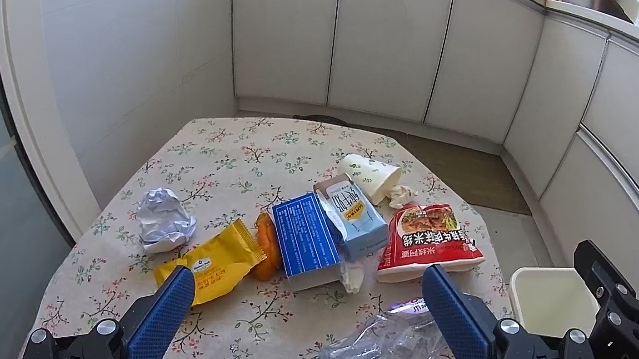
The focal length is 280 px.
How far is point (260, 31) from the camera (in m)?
0.92
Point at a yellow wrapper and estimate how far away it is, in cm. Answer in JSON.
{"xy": [220, 262], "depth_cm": 29.5}
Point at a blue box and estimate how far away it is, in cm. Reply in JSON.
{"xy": [311, 258], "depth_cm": 27.4}
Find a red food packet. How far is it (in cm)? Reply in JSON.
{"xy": [424, 238], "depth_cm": 29.4}
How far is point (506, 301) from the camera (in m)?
0.28
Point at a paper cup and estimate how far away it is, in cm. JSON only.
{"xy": [371, 176], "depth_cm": 40.3}
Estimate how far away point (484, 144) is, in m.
1.05
